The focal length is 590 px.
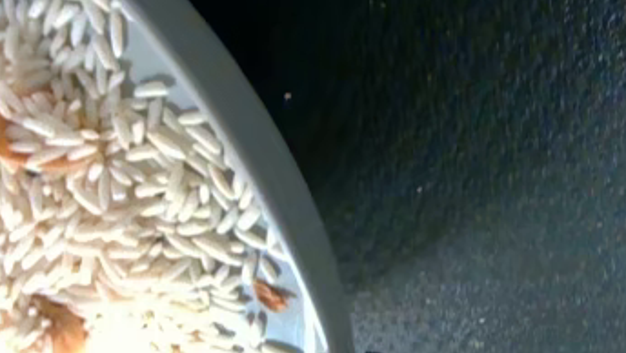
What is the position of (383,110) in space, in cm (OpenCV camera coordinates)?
(1.5, -1.4, 12.2)

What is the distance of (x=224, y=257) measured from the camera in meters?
0.109

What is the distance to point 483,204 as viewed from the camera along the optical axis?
0.124m

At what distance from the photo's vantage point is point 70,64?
0.106 metres

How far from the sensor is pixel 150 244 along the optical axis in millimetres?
113

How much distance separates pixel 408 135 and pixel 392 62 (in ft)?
0.052

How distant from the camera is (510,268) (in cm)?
12.9

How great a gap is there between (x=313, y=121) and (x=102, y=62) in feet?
0.148

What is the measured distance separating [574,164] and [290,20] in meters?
0.063

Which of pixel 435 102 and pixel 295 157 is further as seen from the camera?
pixel 295 157

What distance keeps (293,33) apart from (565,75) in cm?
5.3

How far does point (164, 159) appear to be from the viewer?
10.7cm

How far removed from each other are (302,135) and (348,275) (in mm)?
39

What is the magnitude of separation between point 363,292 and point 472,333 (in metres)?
0.029

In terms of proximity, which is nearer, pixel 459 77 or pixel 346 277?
pixel 459 77

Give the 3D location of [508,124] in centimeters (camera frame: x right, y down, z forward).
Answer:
(3.8, -1.0, 11.3)

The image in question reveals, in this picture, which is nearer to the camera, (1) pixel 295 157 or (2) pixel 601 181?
(2) pixel 601 181

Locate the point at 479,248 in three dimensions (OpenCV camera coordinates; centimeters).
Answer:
(3.7, 1.6, 13.0)

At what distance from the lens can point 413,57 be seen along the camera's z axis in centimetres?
11.3

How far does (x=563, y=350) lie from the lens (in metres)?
0.135

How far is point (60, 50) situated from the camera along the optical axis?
10.6cm
